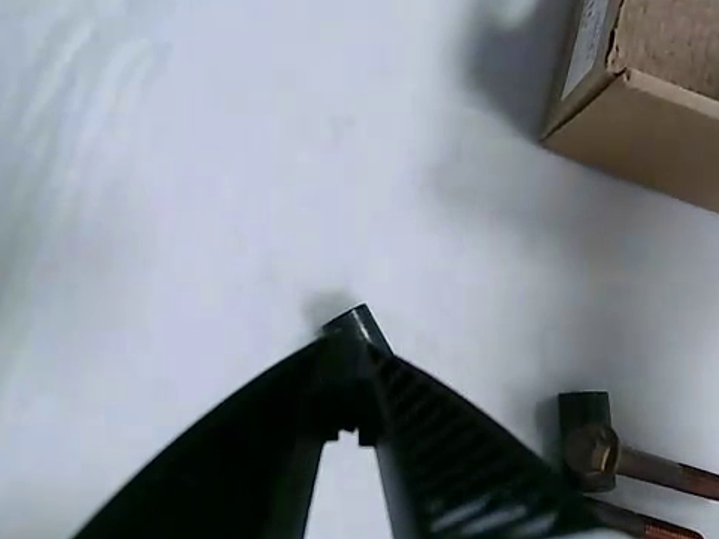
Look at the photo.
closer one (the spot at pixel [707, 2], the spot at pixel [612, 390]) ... the spot at pixel [612, 390]
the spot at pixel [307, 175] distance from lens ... 25 centimetres
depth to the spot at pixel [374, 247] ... 25 centimetres
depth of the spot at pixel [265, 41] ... 26 centimetres
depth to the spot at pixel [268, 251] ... 25 centimetres
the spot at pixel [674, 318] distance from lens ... 26 centimetres
